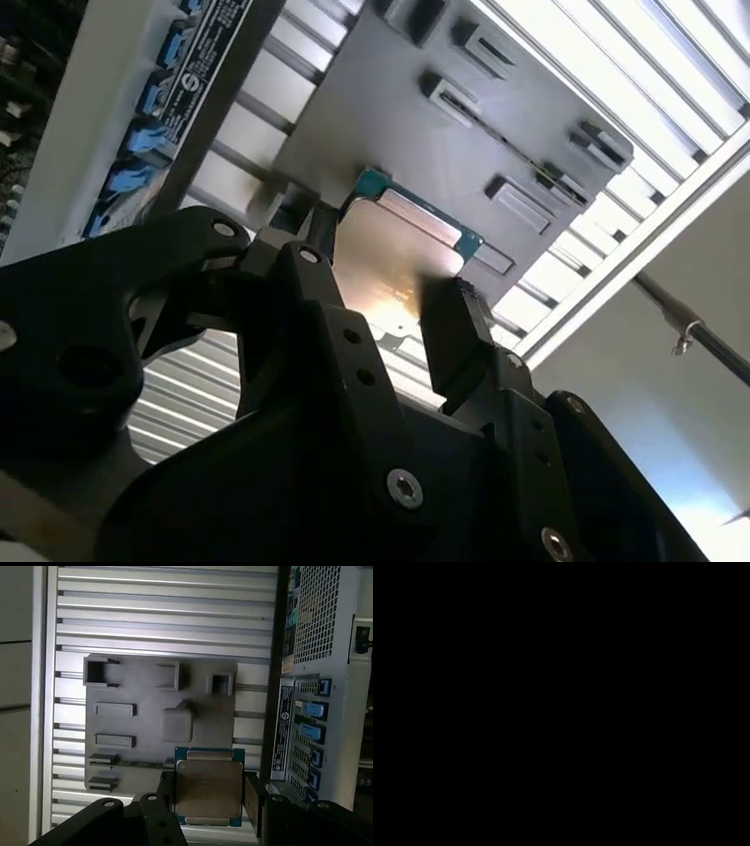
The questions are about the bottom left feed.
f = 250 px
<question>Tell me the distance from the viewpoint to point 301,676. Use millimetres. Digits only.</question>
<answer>265</answer>
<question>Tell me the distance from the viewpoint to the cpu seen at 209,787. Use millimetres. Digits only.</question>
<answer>157</answer>
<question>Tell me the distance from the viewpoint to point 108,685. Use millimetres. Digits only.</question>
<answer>346</answer>
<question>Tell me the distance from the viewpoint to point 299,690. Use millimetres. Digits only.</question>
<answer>312</answer>
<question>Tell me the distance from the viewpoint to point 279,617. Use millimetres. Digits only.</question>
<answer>325</answer>
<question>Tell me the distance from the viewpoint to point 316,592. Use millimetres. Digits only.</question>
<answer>244</answer>
